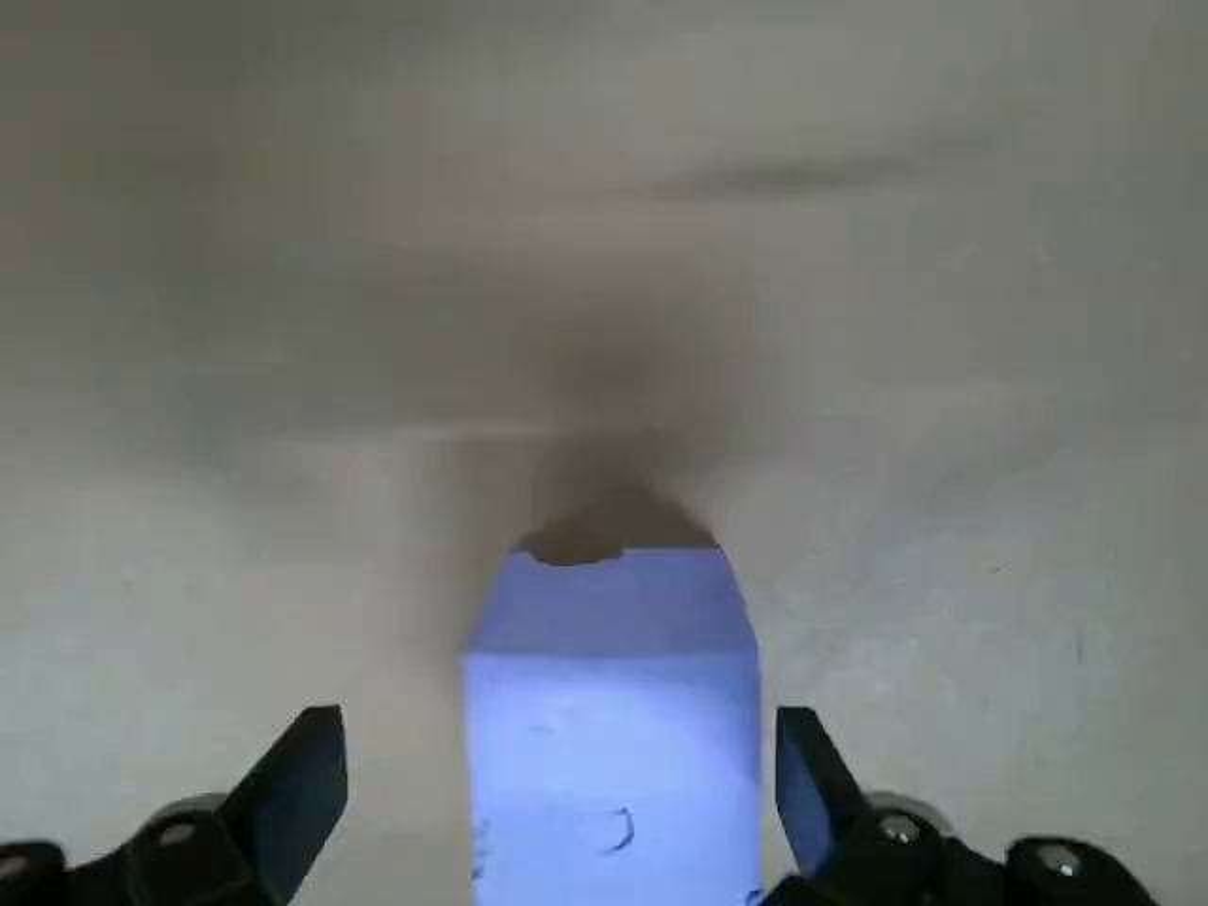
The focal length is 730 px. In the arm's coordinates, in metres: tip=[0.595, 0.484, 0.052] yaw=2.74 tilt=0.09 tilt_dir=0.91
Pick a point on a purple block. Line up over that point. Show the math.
Purple block: at (608, 720)
Where the gripper would land: (566, 712)
Offset right in the picture ≈ 0.009 m
Offset up in the picture ≈ 0.009 m
Picture right, in the arm's axes = (cos(yaw), sin(yaw)) = (cos(2.74), sin(2.74)) = (-0.920, 0.391)
Picture up, in the arm's axes = (-sin(yaw), cos(yaw)) = (-0.391, -0.920)
Move = offset right × picture right + offset up × picture up = 0.009 × (-0.920, 0.391) + 0.009 × (-0.391, -0.920) = (-0.012, -0.005) m
New position = tip + move = (0.595, 0.484) + (-0.012, -0.005) = (0.583, 0.479) m
Distance to move = √((-0.012)² + (-0.005)²) = 0.013 m
Lined up before moving (within 0.02 m)? 0.013 < 0.02, so yes
